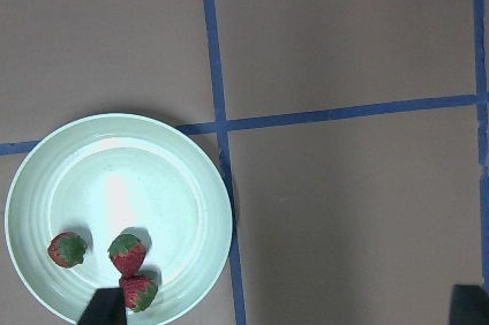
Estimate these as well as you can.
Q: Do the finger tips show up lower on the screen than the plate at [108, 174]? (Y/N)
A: Y
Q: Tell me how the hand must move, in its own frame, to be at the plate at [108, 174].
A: left by 14.4 cm, down by 3.1 cm, forward by 32.4 cm
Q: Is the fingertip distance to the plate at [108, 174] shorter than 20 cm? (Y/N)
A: N
